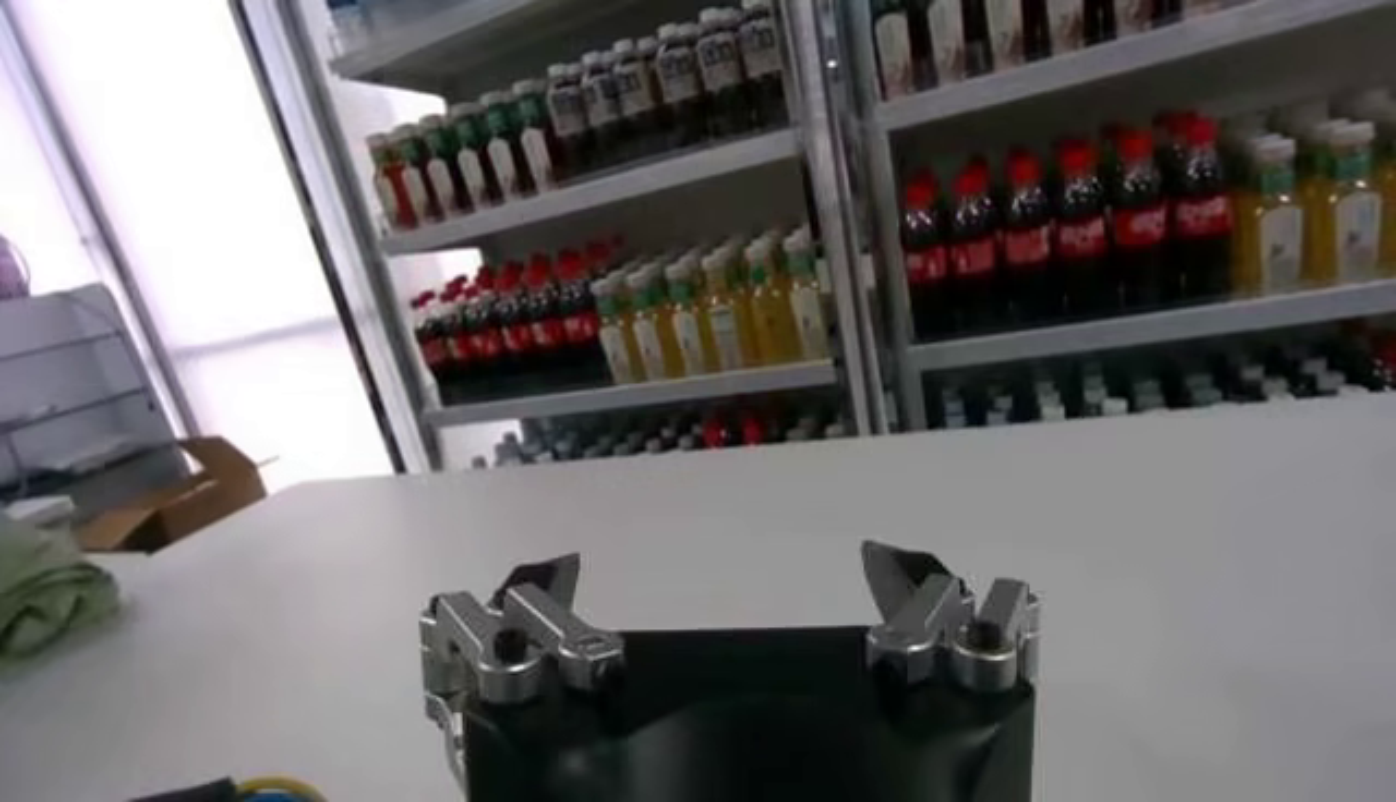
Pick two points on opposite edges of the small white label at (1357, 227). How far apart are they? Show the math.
Real span: about 10.7 cm
Opposite edges: (1357, 192), (1357, 280)
Apparent span = 280 - 192 = 88 px
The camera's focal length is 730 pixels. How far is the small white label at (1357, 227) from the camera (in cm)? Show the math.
Depth = focal length * real span / apparent span = 730 * 10.7 / 88 = 88.8 cm
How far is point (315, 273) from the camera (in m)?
2.406
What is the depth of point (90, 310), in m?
2.739
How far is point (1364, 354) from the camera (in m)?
1.007
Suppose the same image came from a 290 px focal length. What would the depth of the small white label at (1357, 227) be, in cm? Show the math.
Depth = focal length * real span / apparent span = 290 * 10.7 / 88 = 35.3 cm
